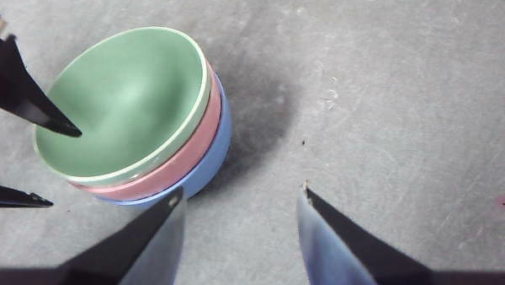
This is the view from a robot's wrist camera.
the green bowl located at (135, 90) left/right of gripper - left
gripper tip distance to the blue bowl located at (195, 180) - 17.7 centimeters
forward reach from fingertips to the green bowl located at (135, 90) - 25.9 centimeters
